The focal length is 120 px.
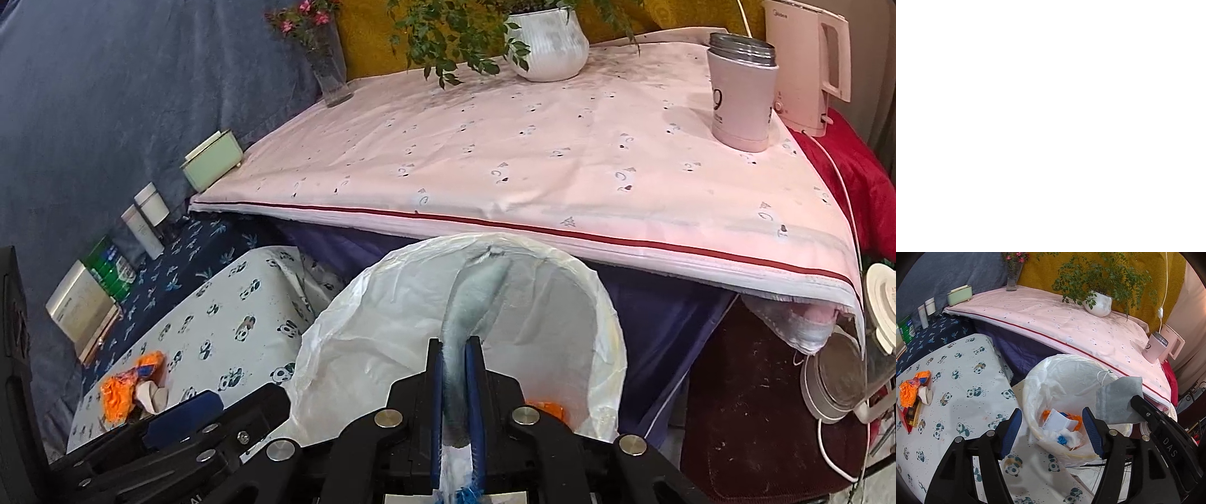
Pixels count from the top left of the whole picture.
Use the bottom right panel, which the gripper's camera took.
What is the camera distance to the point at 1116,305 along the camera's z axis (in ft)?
2.195

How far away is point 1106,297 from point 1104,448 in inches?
26.57

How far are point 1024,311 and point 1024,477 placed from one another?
528 mm

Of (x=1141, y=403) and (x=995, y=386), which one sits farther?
(x=995, y=386)

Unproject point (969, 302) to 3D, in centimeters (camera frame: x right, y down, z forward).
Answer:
(-57.0, -52.8, 55.6)

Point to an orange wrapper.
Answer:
[1080,419]

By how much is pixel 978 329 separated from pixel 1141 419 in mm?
911

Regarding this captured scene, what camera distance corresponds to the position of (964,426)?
0.537ft

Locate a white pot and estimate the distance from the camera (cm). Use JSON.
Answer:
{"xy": [1098, 303], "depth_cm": 50.3}

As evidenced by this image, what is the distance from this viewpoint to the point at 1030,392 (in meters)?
0.210

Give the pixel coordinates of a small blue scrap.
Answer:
[1062, 440]

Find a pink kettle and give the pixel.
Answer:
(1175,345)

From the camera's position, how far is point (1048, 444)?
0.163 metres

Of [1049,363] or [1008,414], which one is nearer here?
[1008,414]

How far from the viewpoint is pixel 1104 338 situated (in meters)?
0.397

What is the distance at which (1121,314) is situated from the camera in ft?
2.264

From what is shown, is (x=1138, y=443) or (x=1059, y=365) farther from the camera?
(x=1059, y=365)

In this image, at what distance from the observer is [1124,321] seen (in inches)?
25.18

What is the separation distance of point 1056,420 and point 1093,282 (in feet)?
2.385

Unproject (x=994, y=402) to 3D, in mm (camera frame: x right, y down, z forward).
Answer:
(-111, 48, 208)

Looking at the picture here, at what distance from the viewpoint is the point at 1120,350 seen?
362 millimetres
